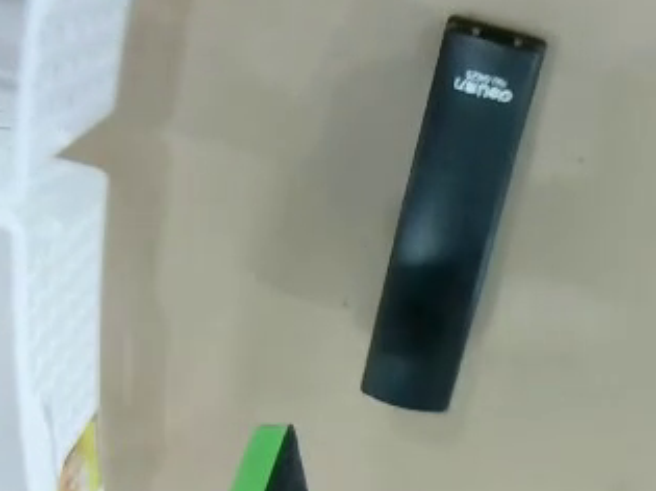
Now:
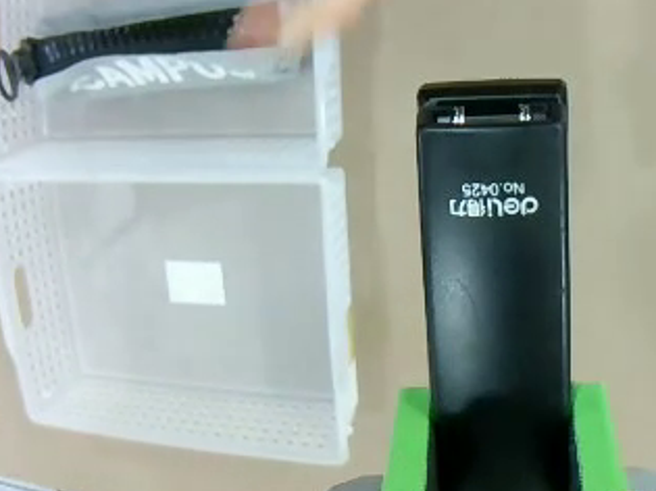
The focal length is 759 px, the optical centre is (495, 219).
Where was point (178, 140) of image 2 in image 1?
out of view
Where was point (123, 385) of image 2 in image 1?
out of view
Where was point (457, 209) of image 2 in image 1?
moved
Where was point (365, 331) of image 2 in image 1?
[119, 448]
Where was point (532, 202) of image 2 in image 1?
moved
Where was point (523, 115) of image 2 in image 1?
moved
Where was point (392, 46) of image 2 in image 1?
out of view
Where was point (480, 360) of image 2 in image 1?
moved
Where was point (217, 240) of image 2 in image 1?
out of view
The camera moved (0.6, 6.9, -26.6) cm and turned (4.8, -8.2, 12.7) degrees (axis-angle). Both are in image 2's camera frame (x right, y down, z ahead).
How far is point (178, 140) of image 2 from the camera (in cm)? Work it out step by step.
In image 1: out of view, so can't triangulate
Estimated depth: about 53.8 cm
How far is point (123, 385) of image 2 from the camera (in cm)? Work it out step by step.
In image 1: out of view, so can't triangulate
Estimated depth: about 59.1 cm
